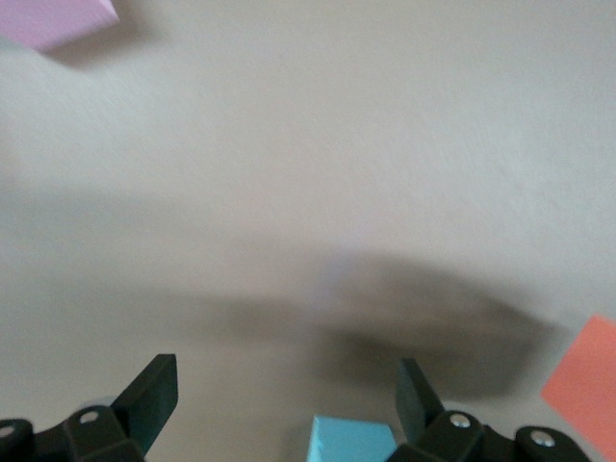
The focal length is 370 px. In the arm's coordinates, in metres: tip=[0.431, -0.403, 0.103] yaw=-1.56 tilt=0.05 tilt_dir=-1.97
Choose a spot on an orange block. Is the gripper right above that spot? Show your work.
Orange block: at (580, 389)
Where the gripper would land: (289, 303)
Error right in the image ≈ 0.185 m
Error up in the image ≈ -0.046 m
Image right, in the arm's axes = (cos(yaw), sin(yaw)) = (cos(-1.56), sin(-1.56)) = (0.011, -1.000)
Image up, in the arm's axes = (-sin(yaw), cos(yaw)) = (1.000, 0.011)
Move = error right * image right + error up * image up = 0.185 * (0.011, -1.000) + (-0.046) * (1.000, 0.011) = (-0.044, -0.186) m
Goal = tip + move = (0.431, -0.403) + (-0.044, -0.186) = (0.387, -0.589) m
Length of the move = sqrt((-0.044)^2 + (-0.186)^2) = 0.191 m
Lined up (within 0.02 m)? 0.191 >= 0.02, so no
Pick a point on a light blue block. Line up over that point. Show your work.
Light blue block: at (339, 440)
Where the gripper would land: (289, 303)
Error right in the image ≈ 0.033 m
Error up in the image ≈ -0.091 m
Image right, in the arm's axes = (cos(yaw), sin(yaw)) = (cos(-1.56), sin(-1.56)) = (0.011, -1.000)
Image up, in the arm's axes = (-sin(yaw), cos(yaw)) = (1.000, 0.011)
Move = error right * image right + error up * image up = 0.033 * (0.011, -1.000) + (-0.091) * (1.000, 0.011) = (-0.091, -0.034) m
Goal = tip + move = (0.431, -0.403) + (-0.091, -0.034) = (0.340, -0.437) m
Length of the move = sqrt((-0.091)^2 + (-0.034)^2) = 0.097 m
Already lined up (within 0.02 m)? 0.097 >= 0.02, so no
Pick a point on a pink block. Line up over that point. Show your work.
Pink block: at (41, 24)
Where the gripper would land: (289, 303)
Error right in the image ≈ -0.146 m
Error up in the image ≈ 0.186 m
Image right, in the arm's axes = (cos(yaw), sin(yaw)) = (cos(-1.56), sin(-1.56)) = (0.011, -1.000)
Image up, in the arm's axes = (-sin(yaw), cos(yaw)) = (1.000, 0.011)
Move = error right * image right + error up * image up = -0.146 * (0.011, -1.000) + 0.186 * (1.000, 0.011) = (0.184, 0.148) m
Goal = tip + move = (0.431, -0.403) + (0.184, 0.148) = (0.615, -0.255) m
Length of the move = sqrt(0.184^2 + 0.148^2) = 0.236 m
Already lined up (within 0.02 m)? 0.236 >= 0.02, so no
